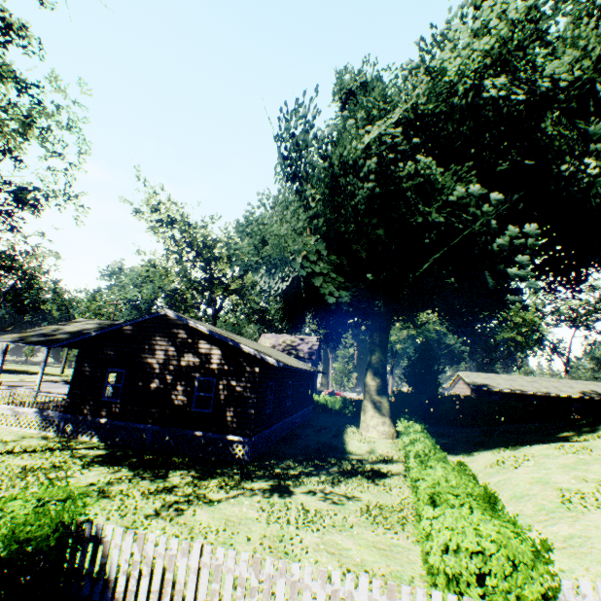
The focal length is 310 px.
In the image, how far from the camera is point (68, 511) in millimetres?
4969

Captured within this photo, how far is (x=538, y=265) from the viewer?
23090mm

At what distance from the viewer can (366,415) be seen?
21.7 m

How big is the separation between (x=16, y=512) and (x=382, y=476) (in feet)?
42.1

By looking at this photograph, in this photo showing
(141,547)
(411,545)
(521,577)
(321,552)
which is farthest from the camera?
(411,545)

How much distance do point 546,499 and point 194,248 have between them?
3729cm

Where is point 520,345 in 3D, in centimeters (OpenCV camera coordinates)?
(4245, 866, 5981)

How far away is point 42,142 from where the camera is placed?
740 inches

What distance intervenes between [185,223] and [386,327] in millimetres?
29602

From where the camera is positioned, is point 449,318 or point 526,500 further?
point 449,318

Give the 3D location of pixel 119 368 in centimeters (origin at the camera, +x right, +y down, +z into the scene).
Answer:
(-940, 349, 1615)

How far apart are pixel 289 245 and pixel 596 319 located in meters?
60.7

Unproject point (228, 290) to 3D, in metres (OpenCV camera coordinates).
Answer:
(-8.52, -1.23, 36.66)

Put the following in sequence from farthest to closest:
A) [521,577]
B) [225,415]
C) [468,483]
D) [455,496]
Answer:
[225,415]
[468,483]
[455,496]
[521,577]

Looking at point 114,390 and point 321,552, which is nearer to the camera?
point 321,552

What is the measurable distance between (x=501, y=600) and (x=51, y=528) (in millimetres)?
6247

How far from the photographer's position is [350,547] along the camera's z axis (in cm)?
774

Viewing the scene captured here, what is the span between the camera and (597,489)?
9.35m

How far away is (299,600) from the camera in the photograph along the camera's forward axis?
5.75 m

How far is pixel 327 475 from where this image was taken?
1328cm

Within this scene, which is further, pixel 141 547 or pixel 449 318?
pixel 449 318

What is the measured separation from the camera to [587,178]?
14743mm

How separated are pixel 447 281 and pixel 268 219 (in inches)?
505
